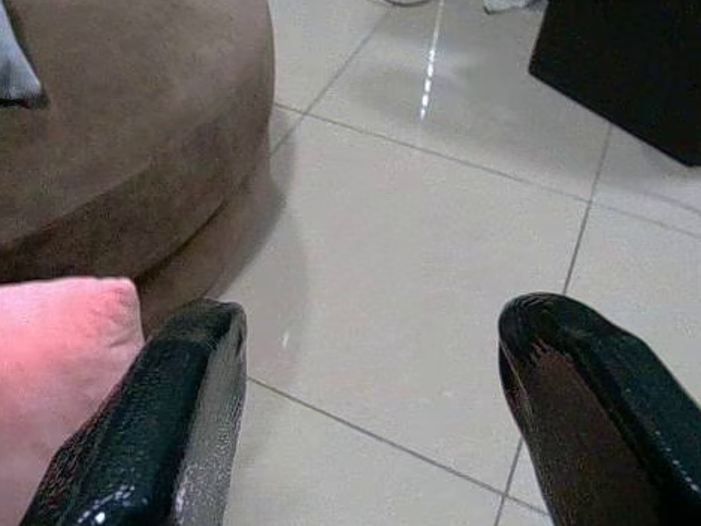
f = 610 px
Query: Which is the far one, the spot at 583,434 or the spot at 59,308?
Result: the spot at 59,308
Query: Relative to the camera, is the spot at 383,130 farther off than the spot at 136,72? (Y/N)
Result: Y
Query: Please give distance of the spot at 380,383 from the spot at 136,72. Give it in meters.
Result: 0.507 m
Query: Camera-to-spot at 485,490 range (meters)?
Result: 0.773 m
